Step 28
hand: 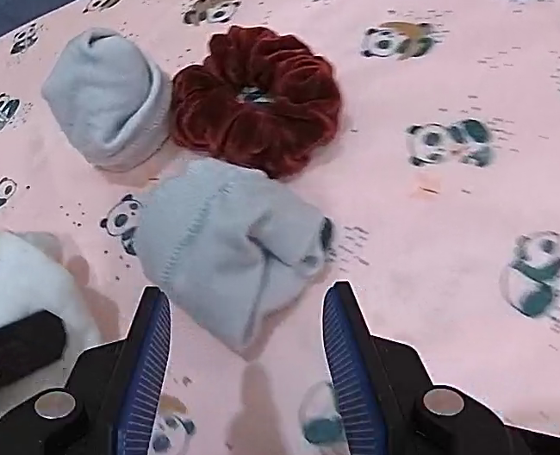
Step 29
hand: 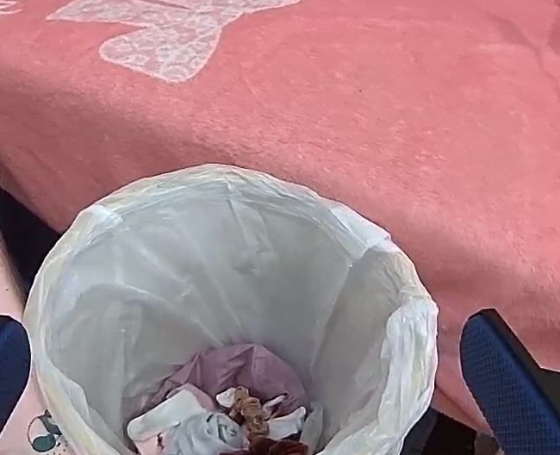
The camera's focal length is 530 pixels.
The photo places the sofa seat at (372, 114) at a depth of 16.8 inches.
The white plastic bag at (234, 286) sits 18.4 inches from the camera.
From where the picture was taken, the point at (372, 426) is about 10.5 inches away.
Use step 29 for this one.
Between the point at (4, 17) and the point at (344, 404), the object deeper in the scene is the point at (4, 17).
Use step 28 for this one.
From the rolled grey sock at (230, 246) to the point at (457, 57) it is 5.6 inches.
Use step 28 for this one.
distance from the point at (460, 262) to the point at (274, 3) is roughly 7.1 inches
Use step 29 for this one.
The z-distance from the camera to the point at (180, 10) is 21.0 inches.
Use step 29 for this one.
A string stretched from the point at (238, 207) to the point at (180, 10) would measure 10.2 inches.
